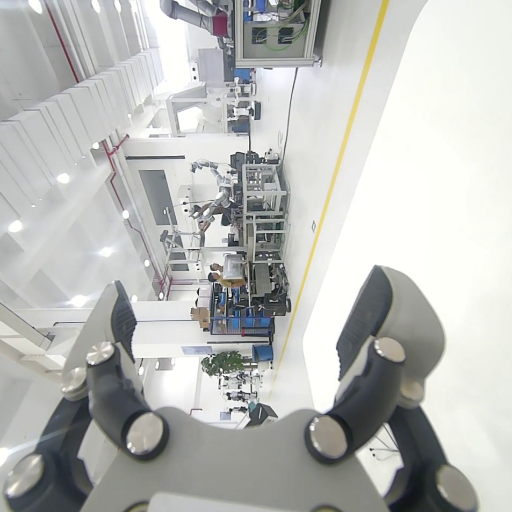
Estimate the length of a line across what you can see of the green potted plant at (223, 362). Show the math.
Actual size ≈ 107.6 cm
Opposite edges: (202, 367), (242, 359)
Size in the image = √((242 - 202)² + (367 - 359)²) = 41 px
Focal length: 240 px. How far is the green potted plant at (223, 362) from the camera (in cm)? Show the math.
Depth = focal length × actual size / size in the image = 240 × 107.6 / 41 = 629.9 cm
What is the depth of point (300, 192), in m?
3.535
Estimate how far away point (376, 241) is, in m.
0.449
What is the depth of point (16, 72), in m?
3.854
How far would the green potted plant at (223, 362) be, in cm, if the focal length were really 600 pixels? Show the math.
Depth = focal length × actual size / size in the image = 600 × 107.6 / 41 = 1574.6 cm
